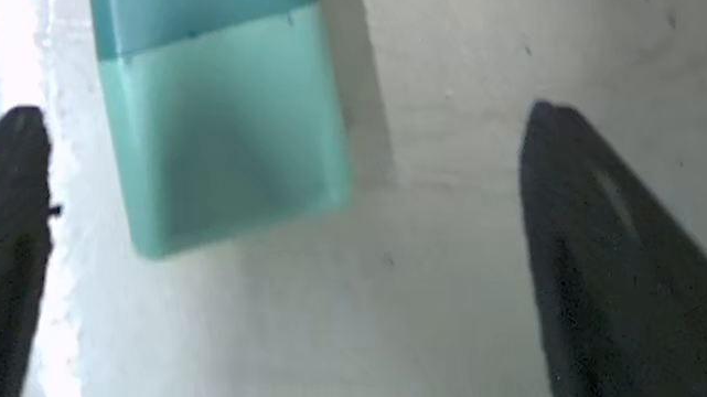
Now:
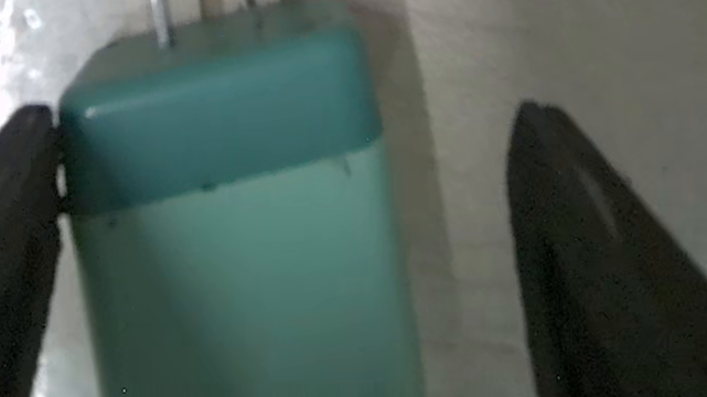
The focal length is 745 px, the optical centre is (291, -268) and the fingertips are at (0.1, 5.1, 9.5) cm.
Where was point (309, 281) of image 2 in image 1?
[267, 97]
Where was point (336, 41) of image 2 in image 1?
out of view
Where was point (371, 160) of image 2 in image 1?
[309, 17]
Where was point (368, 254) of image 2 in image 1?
[307, 79]
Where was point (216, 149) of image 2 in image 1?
[199, 8]
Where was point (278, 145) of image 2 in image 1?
[242, 5]
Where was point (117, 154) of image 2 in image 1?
[130, 17]
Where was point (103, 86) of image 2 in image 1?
out of view
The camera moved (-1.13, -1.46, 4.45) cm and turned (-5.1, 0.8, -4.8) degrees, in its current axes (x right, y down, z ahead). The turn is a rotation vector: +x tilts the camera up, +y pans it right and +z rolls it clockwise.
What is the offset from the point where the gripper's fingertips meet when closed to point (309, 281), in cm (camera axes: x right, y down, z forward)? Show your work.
In image 1: (267, 97)
Lens distortion: small
With the camera's turn undone = (267, 97) rotated by (5.1, -0.8, 4.8) degrees = (231, 15)
Shift in y = 15 - 281 = -266 px
Pixels from centre = 15 - (-268) = 283 px
Depth = (focal length * move down - pixels from centre * move ahead) / shift = (745 * (-1.46) - 283 * 4.45) / (-266) = (-1087.7 - 1259.35) / (-266) = -2347.05 / (-266) = 8.8 cm
Right of the camera ≈ 0.2 cm
Down from the camera ≈ 6.1 cm
Offset = (right, down, depth) - fingertips = (0.2, 6.1, 8.8) - (0.1, 5.1, 9.5) = (0.1, 1.0, -0.7) cm
Between the fingers? yes
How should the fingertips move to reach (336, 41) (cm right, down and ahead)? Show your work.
In image 1: out of view, so can't triangulate
Depth ≈ 9.8 cm
Right of the camera ≈ 0.6 cm
Down from the camera ≈ 3.8 cm
Offset = (right, down, depth) - fingertips = (0.6, 3.8, 9.8) - (0.1, 5.1, 9.5) = (0.5, -1.3, 0.3) cm
Between the fingers? maybe
